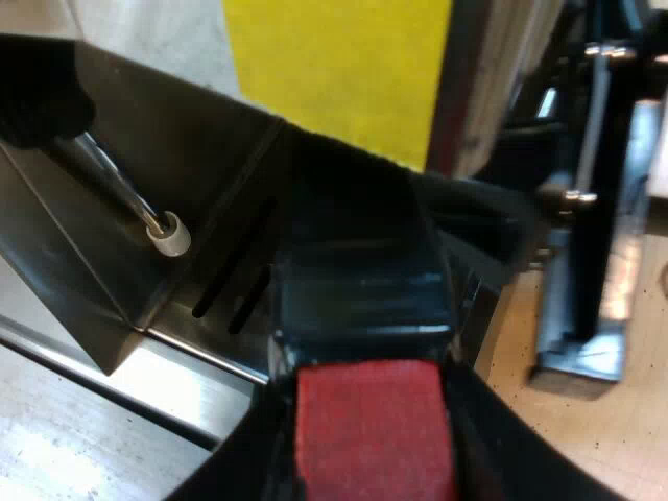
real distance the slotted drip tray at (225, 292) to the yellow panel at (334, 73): 19 centimetres
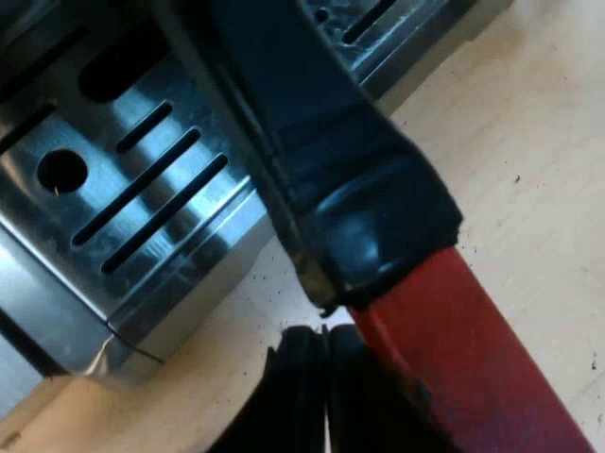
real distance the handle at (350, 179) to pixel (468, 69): 25 centimetres
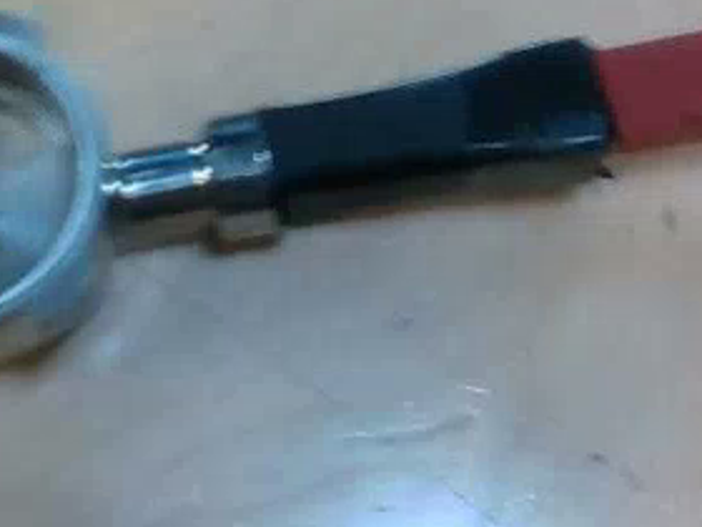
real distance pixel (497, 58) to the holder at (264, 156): 5 centimetres
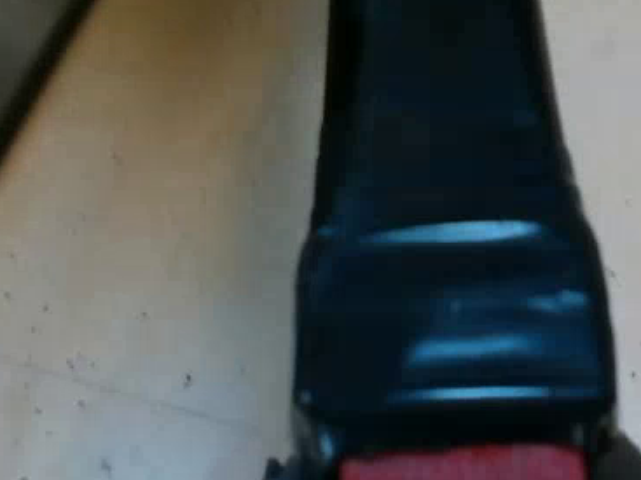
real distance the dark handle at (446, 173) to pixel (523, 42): 2 centimetres
